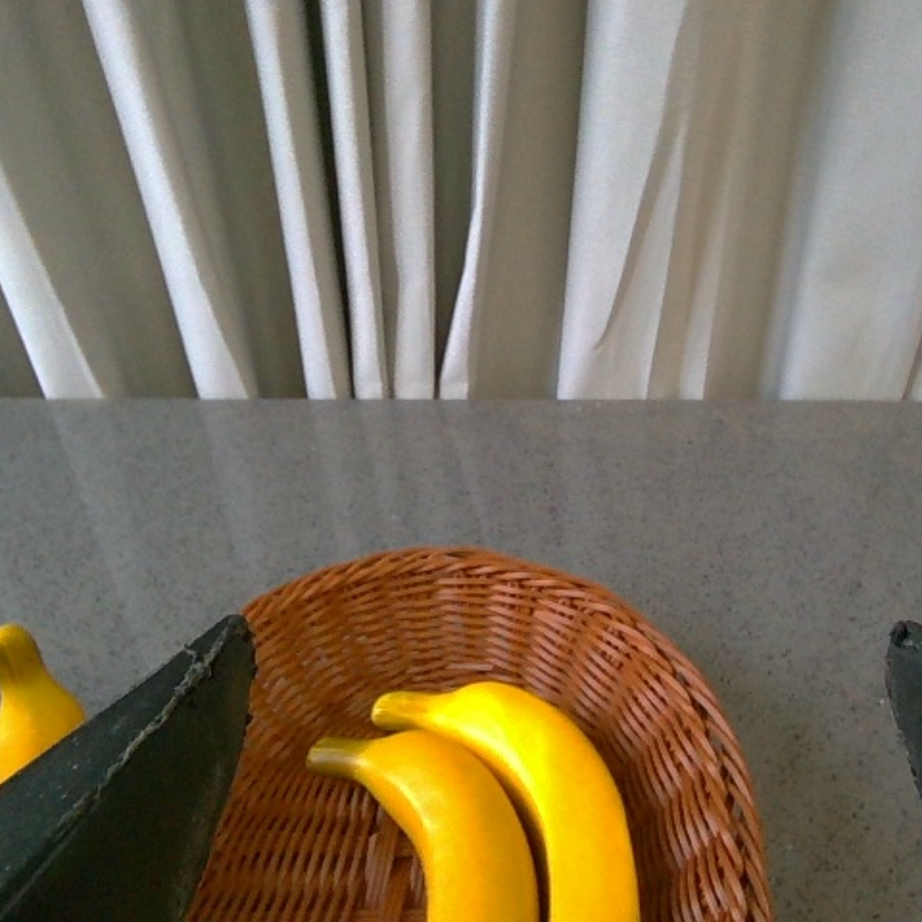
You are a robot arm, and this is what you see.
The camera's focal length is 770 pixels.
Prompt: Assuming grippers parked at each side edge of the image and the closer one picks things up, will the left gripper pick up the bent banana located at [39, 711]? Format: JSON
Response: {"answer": "yes"}

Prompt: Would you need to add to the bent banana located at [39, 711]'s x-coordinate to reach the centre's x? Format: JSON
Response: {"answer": "yes"}

